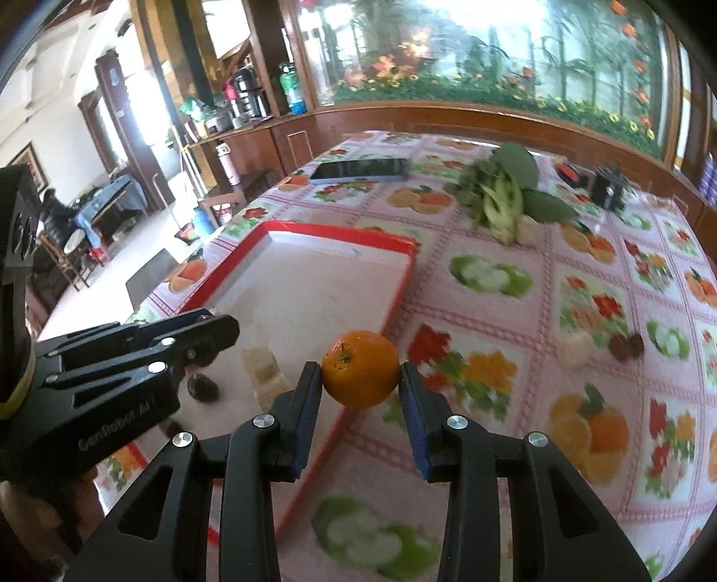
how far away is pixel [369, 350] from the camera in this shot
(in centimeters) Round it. 11cm
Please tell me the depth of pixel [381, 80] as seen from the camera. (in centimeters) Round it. 97cm
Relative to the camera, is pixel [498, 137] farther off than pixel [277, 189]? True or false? True
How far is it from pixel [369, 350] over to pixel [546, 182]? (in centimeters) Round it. 45cm
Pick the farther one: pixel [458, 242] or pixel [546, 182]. Pixel [546, 182]
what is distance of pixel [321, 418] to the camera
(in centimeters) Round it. 18cm
